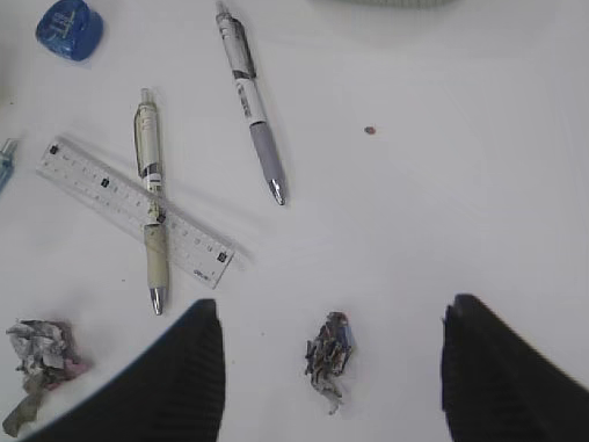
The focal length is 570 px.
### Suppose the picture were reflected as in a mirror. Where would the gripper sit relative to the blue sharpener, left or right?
left

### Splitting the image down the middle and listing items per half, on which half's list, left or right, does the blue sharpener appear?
left

